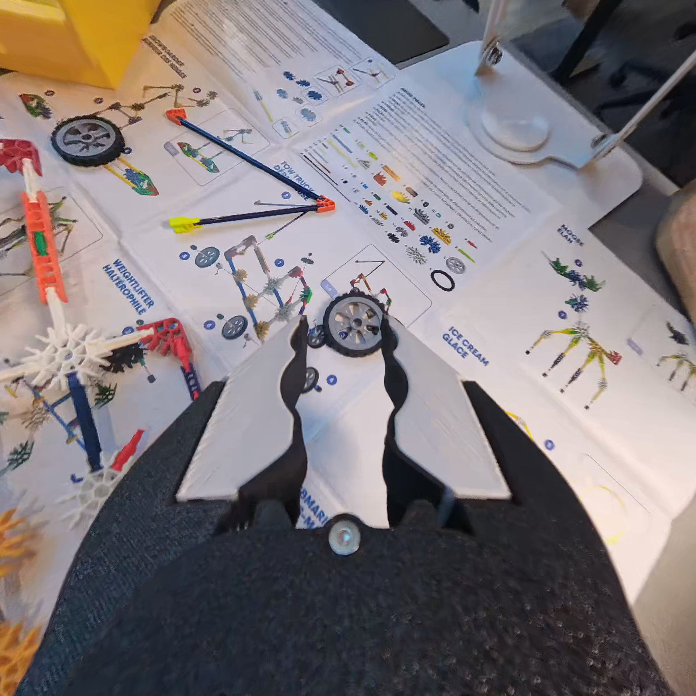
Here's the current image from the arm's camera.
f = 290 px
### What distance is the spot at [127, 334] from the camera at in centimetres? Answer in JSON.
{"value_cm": 17.2}

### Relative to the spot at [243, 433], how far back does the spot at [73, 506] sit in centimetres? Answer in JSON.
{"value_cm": 7.8}

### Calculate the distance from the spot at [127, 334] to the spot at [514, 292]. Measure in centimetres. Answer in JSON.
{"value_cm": 26.2}

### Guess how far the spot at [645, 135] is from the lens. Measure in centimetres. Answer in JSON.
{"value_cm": 132.0}

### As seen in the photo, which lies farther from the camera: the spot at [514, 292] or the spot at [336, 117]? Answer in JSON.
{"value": "spot at [336, 117]"}

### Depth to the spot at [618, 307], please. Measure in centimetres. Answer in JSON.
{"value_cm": 22.5}

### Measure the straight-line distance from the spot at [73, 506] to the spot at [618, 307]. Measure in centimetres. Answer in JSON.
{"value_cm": 37.7}

